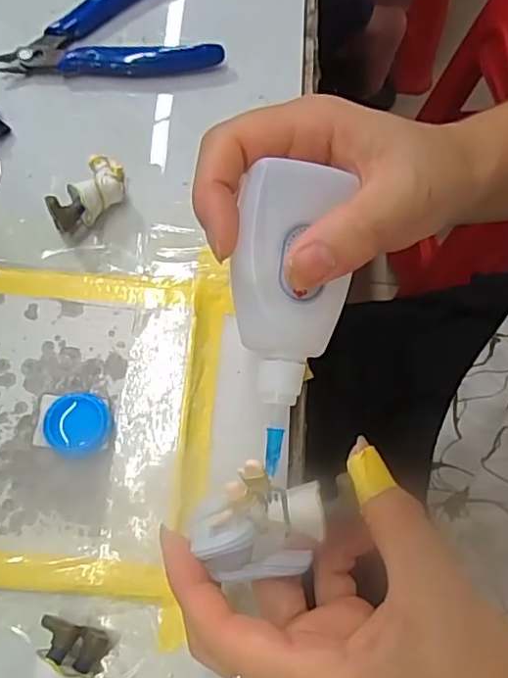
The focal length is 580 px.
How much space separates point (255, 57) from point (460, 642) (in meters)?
0.32

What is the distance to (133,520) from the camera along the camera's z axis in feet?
0.80

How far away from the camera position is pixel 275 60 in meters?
0.36

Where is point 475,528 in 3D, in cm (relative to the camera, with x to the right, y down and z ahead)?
(11.2, 10.0, 29.5)

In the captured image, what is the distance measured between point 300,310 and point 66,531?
139 millimetres

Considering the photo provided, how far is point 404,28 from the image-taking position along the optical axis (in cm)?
124.6

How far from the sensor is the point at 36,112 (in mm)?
333

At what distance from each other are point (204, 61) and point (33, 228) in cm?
13.5

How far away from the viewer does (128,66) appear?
1.109ft

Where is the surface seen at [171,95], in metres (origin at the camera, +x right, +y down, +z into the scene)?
(-0.048, -0.133, 0.339)

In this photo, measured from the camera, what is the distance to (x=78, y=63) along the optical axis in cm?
33.7

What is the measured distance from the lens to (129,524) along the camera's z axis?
9.51 inches

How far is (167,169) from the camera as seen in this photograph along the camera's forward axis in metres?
0.32

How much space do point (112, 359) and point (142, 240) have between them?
0.219ft

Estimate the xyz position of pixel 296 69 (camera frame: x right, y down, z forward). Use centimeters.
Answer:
(2.3, -15.5, 36.2)

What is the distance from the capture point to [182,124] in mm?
337

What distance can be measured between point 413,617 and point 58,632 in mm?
132
